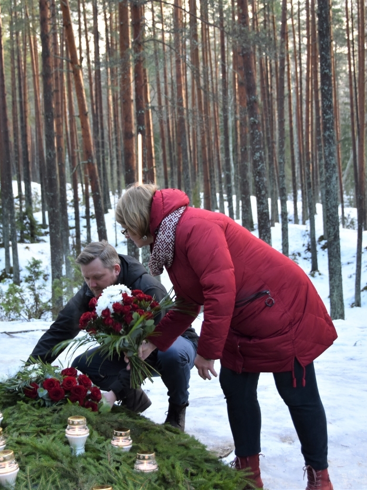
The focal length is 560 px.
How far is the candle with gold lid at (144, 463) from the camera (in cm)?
228.3
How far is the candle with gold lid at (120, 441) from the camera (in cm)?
248.2
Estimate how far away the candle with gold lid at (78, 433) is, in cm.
242.0
